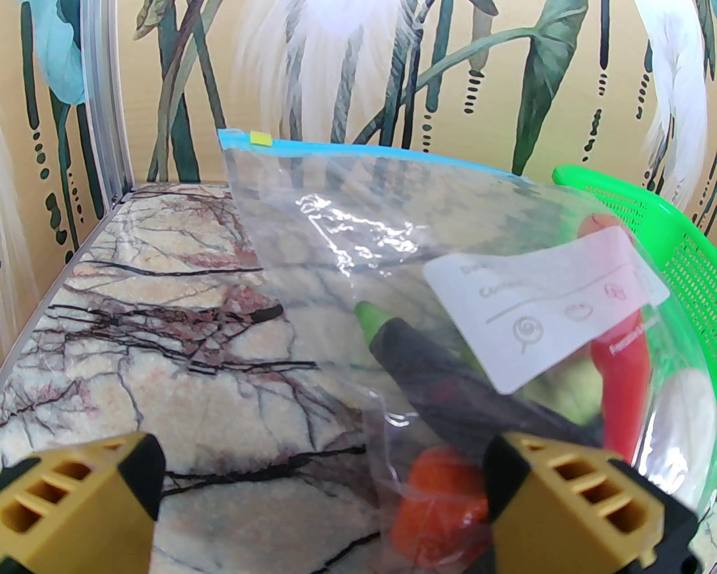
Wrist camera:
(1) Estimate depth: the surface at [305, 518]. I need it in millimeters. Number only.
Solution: 159
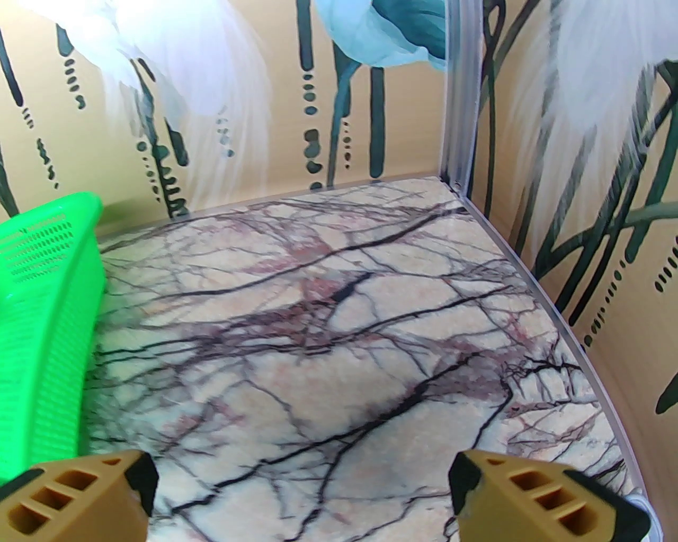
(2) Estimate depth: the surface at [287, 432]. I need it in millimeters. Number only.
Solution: 228
